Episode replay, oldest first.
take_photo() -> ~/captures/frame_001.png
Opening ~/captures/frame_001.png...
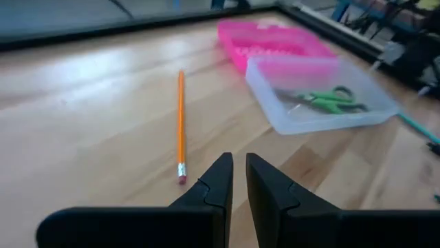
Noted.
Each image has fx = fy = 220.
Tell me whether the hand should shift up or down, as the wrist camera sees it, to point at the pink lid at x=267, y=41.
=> Up
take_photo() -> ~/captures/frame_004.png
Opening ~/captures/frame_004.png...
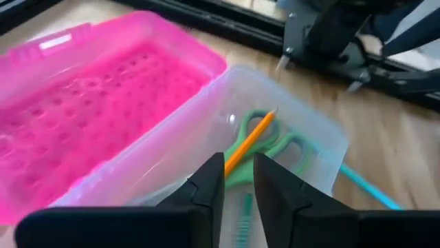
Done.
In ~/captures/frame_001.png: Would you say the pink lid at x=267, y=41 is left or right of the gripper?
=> Right
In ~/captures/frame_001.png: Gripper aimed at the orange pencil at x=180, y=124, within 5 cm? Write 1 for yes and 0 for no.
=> 0
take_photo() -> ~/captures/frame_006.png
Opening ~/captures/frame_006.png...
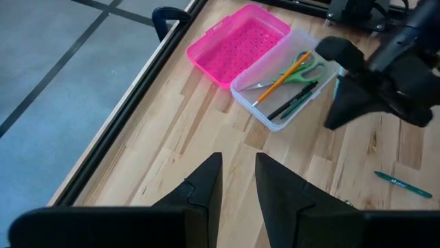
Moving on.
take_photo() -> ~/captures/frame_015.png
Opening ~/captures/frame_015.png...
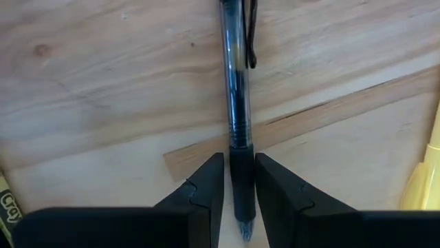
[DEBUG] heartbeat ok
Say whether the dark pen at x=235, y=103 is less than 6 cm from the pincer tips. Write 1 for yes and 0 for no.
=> 1
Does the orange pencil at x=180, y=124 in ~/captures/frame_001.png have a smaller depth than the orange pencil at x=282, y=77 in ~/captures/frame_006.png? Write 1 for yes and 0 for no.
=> 1
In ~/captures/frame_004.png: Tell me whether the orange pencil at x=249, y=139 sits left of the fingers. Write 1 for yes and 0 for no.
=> 0
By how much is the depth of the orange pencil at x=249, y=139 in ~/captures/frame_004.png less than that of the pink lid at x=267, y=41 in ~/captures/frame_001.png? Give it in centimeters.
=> 27.7 cm
